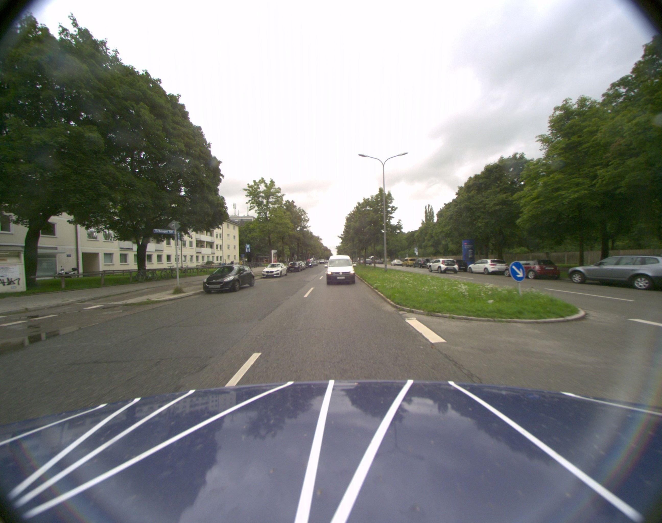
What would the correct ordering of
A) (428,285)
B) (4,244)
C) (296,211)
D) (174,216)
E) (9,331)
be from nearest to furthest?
(9,331), (428,285), (174,216), (4,244), (296,211)

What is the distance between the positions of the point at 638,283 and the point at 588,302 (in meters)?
5.91

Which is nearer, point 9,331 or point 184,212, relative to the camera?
point 9,331

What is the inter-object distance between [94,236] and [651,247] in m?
64.3

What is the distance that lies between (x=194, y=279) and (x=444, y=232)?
35.7 metres

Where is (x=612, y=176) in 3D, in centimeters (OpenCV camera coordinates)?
(1496, -466, 1243)

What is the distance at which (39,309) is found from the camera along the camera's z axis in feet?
28.5

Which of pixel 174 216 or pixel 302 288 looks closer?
pixel 302 288

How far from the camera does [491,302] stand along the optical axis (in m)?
6.74

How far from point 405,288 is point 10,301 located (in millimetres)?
16742

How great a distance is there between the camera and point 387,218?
2399 cm

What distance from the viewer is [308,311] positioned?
7562 mm

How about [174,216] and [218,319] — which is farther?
[174,216]

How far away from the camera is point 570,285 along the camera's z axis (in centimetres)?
1321

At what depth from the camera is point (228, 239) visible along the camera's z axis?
211ft

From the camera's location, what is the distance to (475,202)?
907 inches

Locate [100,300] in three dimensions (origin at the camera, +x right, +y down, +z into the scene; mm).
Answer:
(-10572, 1637, 10591)

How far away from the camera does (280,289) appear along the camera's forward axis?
13.3 metres

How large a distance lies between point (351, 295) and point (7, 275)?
1565 cm

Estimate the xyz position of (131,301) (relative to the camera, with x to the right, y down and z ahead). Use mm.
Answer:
(-9140, 1691, 10556)

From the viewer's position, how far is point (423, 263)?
126ft

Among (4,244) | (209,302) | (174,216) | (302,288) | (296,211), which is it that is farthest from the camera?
(296,211)

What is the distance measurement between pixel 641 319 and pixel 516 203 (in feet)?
63.9
